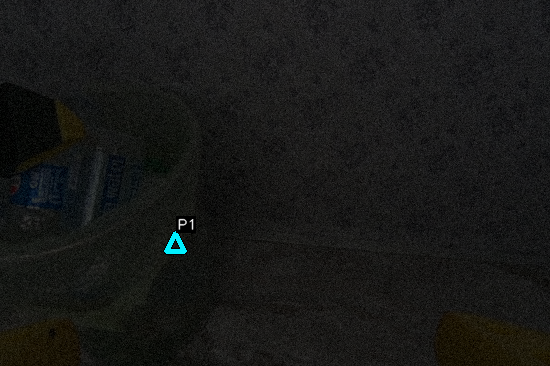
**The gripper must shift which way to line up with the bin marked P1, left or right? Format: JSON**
{"result": "left"}

